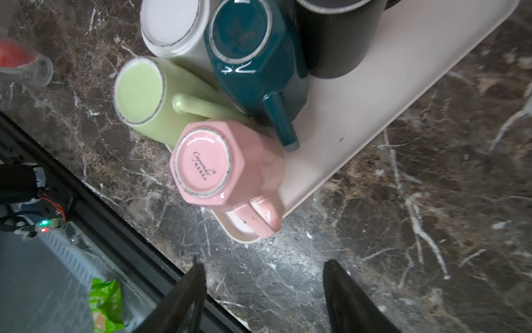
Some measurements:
**Question:** To protect a centred gripper from the green mug at [143, 92], on which side should a bumper pad go, left or right?
**Answer:** left

**Question:** With x increasing toward the image's left edge, which of the black mug at [336, 43] or the pink mug at [219, 164] has the larger x?
**Answer:** the pink mug

**Question:** Would the left-right distance between the black mug at [336, 43] and the green mug at [143, 92] start shrinking if the black mug at [336, 43] rolled toward the right of the picture?
**Answer:** no

